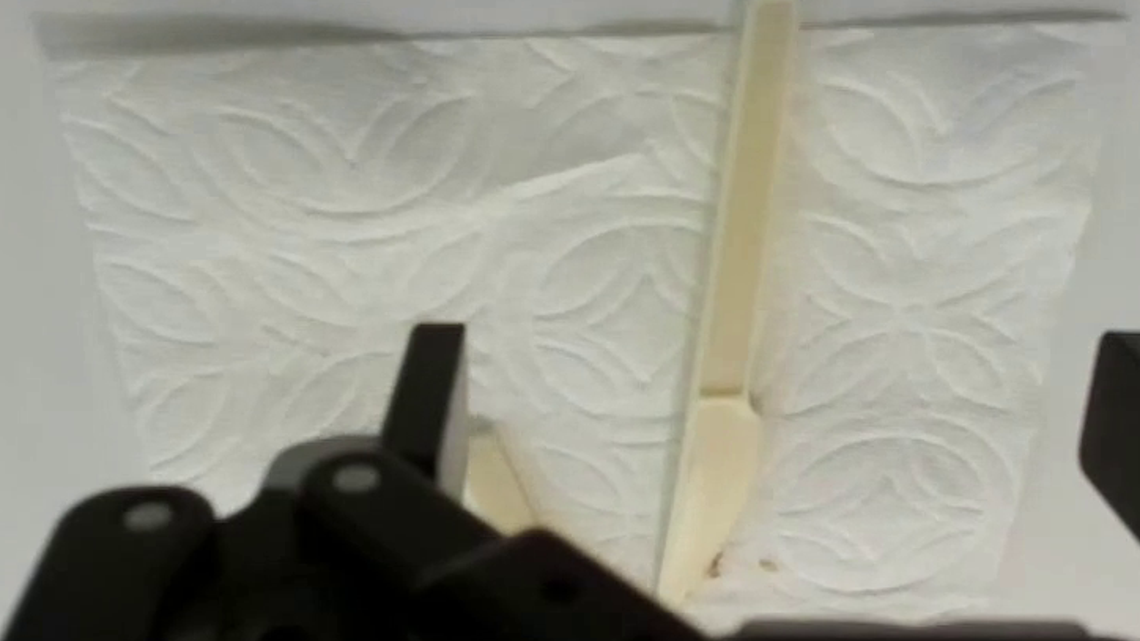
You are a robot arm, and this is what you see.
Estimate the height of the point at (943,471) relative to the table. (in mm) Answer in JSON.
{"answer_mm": 0}

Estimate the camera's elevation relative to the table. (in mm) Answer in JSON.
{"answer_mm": 183}

